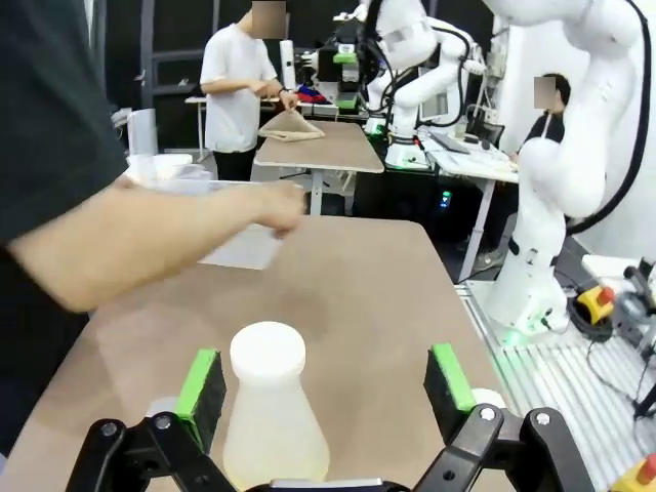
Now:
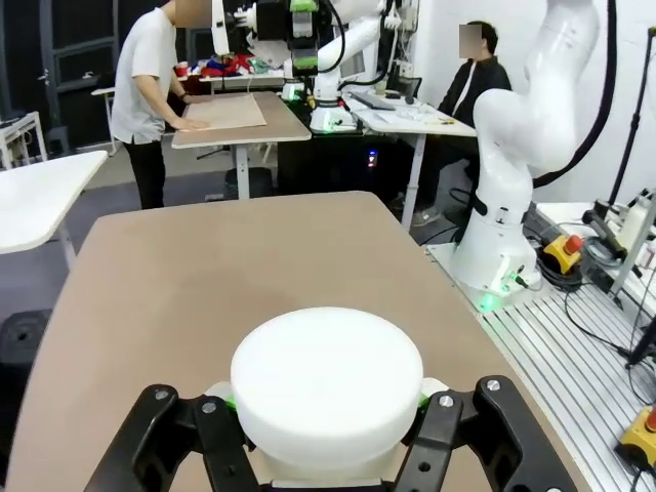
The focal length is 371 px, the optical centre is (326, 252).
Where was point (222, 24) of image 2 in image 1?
[291, 63]
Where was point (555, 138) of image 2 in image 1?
[579, 187]
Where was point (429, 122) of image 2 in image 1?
[500, 169]
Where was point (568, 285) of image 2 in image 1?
[597, 335]
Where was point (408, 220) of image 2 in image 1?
[470, 263]
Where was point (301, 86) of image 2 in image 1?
[383, 121]
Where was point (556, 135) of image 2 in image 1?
[581, 184]
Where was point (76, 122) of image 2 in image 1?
[168, 125]
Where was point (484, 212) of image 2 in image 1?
[516, 252]
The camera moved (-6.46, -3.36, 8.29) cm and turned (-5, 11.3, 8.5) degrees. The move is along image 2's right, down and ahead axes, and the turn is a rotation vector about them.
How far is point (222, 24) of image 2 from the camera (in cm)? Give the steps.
In image 1: (291, 63)
Lens distortion: too large to triangulate
Depth ~ 37.1 cm
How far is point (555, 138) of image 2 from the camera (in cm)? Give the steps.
In image 1: (579, 187)
Lens distortion: too large to triangulate
Depth ~ 49.1 cm
